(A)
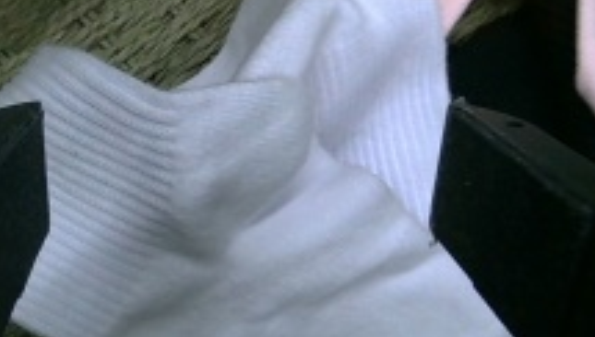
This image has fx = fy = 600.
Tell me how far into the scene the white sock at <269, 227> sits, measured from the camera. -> It's about 5.7 inches away.
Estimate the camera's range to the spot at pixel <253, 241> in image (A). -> 5.7 inches or so.
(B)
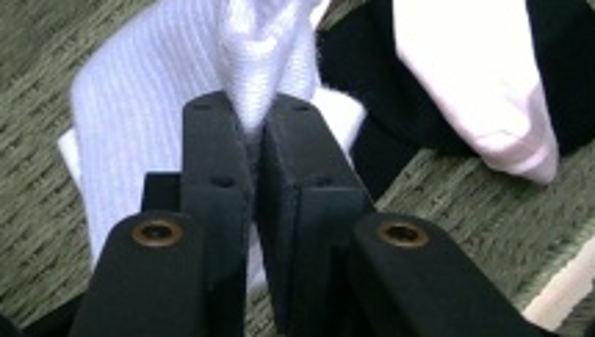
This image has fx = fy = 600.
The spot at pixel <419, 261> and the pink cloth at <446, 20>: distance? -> Roughly 8.9 inches in a straight line.
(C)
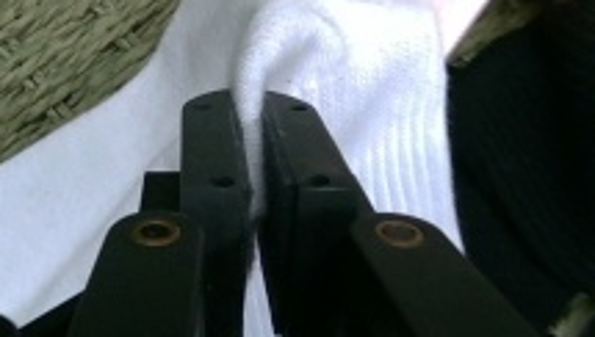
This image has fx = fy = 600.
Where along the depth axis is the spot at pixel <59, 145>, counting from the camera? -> I'd estimate 5.4 inches.
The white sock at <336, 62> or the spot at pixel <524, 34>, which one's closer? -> The white sock at <336, 62> is in front.
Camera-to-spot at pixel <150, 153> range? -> 5.4 inches from the camera.
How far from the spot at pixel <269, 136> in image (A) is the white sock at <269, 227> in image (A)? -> Close to 0.9 inches.
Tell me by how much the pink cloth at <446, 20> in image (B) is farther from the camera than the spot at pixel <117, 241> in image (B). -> Roughly 8.2 inches farther from the camera.
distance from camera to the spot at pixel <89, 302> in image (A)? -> Roughly 5.4 inches from the viewpoint.
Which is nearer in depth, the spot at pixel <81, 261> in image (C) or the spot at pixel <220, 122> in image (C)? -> The spot at pixel <220, 122> in image (C) is closer.
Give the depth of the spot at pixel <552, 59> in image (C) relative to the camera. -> Roughly 6.5 inches from the viewpoint.
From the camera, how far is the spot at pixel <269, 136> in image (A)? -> 5.4 inches.
